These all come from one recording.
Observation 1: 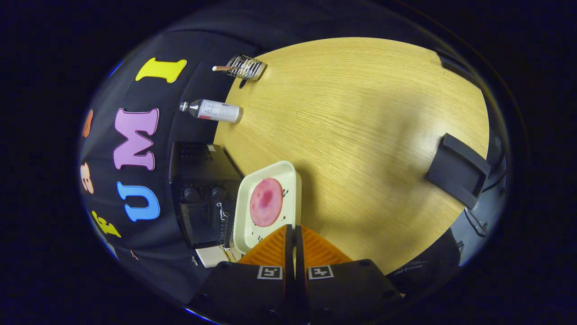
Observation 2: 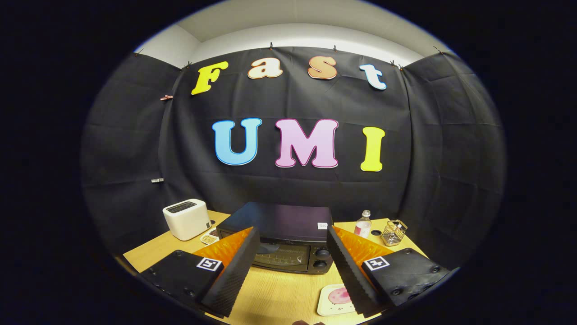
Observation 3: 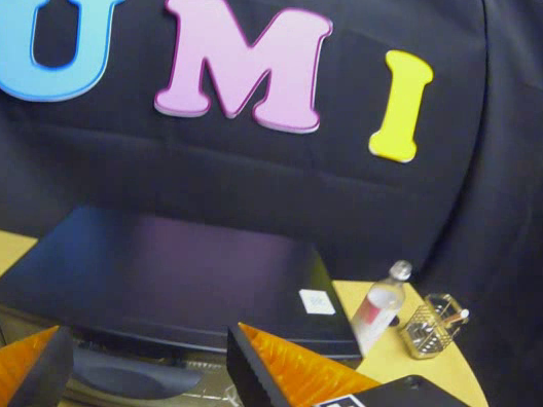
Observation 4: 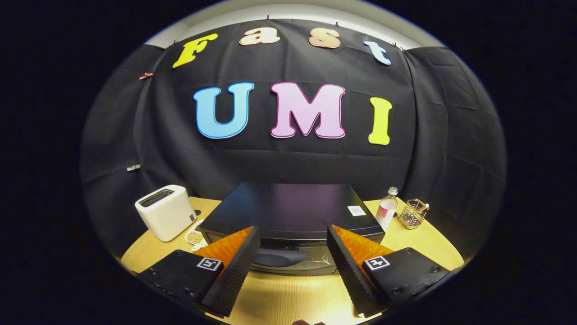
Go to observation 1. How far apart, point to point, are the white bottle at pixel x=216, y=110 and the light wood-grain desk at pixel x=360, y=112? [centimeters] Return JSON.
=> {"result_cm": 36.3}
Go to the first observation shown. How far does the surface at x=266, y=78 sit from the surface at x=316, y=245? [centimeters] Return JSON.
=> {"result_cm": 43.3}
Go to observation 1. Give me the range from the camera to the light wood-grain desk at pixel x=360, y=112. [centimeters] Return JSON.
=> {"result_cm": 17.4}
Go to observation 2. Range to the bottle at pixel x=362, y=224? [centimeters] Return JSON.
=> {"result_cm": 45.9}
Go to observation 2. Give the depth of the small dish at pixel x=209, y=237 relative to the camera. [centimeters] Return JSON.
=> {"result_cm": 47.1}
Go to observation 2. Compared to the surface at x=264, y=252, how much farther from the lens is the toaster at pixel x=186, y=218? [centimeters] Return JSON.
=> {"result_cm": 13.0}
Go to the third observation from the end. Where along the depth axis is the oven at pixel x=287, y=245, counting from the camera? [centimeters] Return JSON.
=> {"result_cm": 30.7}
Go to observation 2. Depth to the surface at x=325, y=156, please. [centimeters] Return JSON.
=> {"result_cm": 81.1}
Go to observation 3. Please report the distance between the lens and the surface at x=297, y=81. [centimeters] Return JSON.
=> {"result_cm": 72.4}
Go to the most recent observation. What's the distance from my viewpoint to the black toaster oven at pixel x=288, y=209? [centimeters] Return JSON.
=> {"result_cm": 27.0}
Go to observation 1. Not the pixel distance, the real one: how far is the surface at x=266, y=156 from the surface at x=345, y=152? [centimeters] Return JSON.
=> {"result_cm": 17.8}
